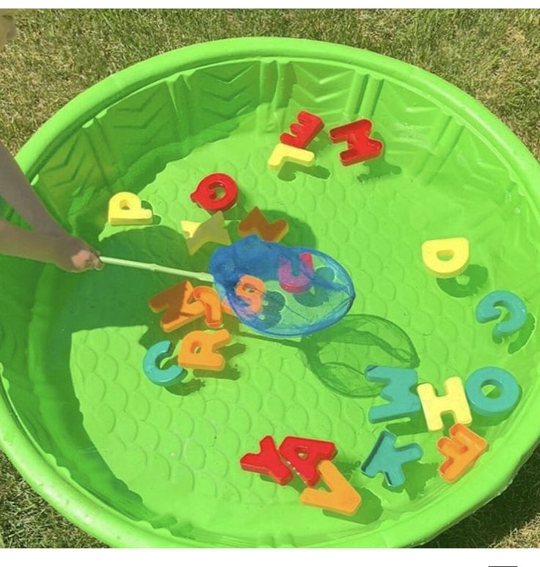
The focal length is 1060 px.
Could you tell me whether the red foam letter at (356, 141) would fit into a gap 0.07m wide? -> No.
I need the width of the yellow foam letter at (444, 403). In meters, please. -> 0.07
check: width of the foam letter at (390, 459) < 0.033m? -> No.
